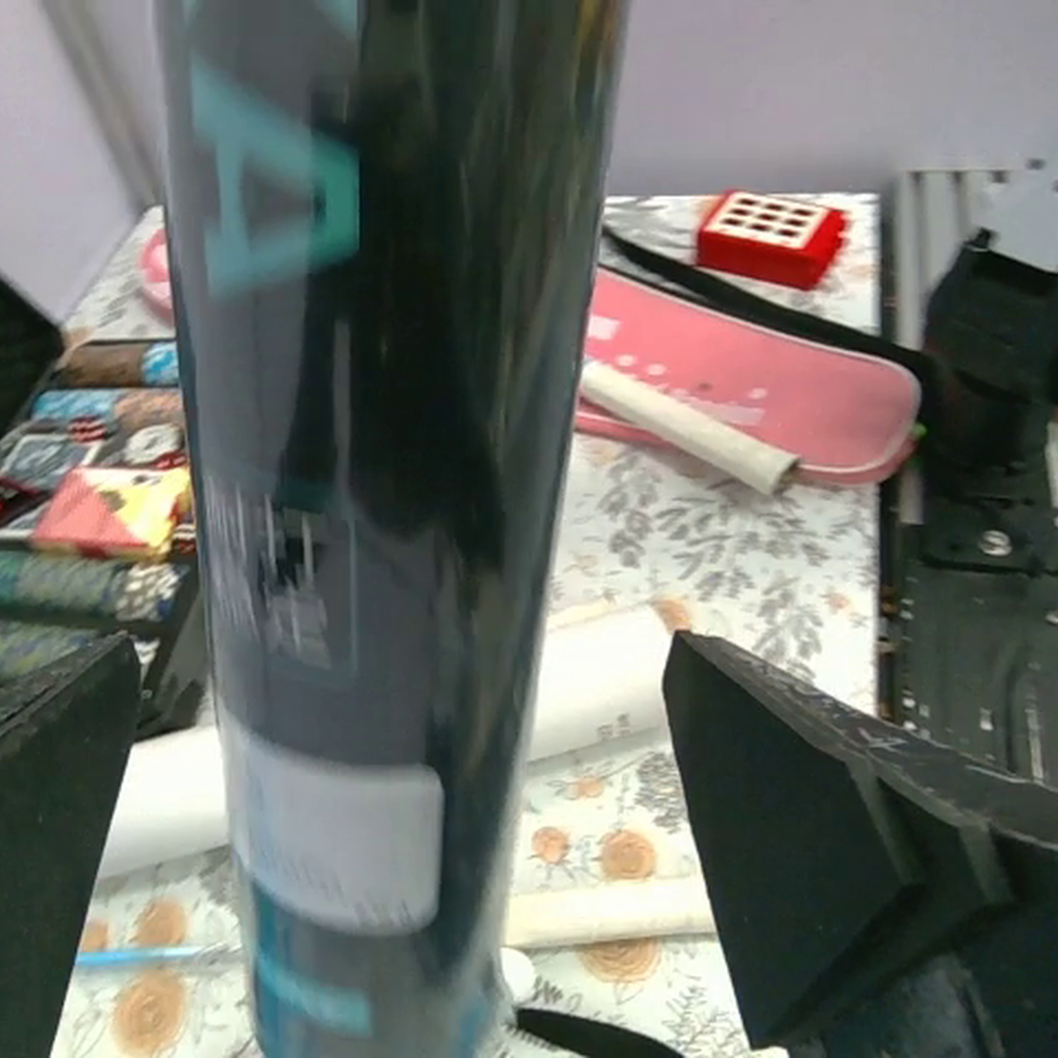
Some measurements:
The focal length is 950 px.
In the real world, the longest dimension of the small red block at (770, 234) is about 105 mm.
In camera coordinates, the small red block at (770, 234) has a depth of 720 mm.
